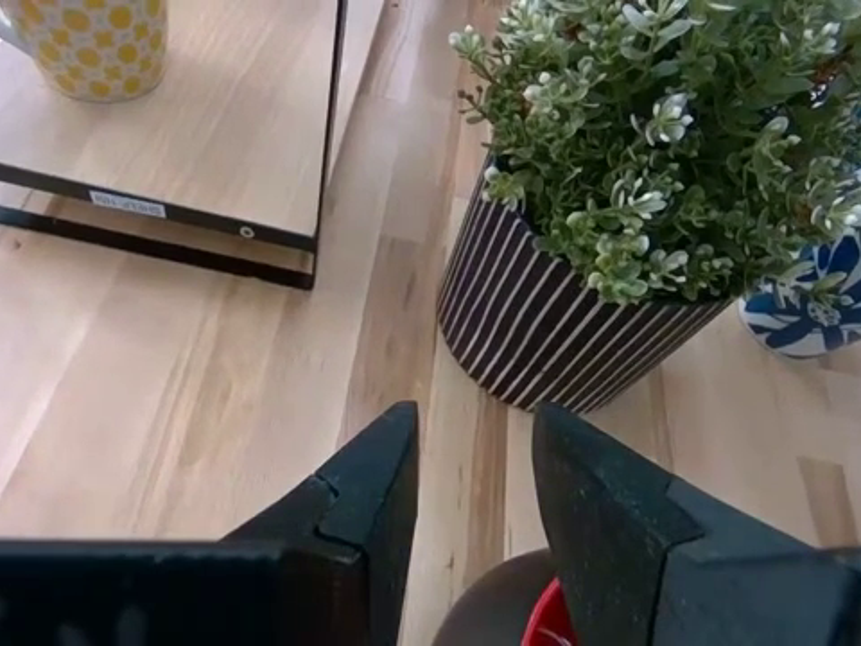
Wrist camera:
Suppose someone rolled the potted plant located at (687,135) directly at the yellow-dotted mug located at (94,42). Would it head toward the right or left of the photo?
Left.

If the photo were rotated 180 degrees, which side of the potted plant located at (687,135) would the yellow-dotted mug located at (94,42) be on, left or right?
Right.

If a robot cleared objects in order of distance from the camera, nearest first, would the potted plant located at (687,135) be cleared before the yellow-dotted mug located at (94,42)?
Yes.

